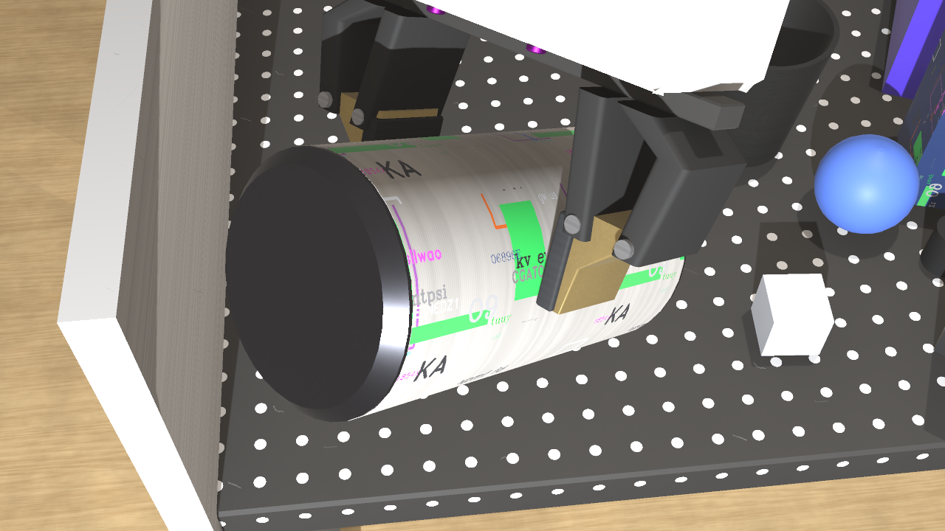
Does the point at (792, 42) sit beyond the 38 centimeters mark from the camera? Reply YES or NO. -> YES
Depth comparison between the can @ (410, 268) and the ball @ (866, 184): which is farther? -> the ball
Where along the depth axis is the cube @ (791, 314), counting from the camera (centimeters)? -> roughly 56.2 centimeters
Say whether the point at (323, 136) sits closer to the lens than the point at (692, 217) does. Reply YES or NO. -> NO
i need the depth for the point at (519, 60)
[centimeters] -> roughly 72.6 centimeters
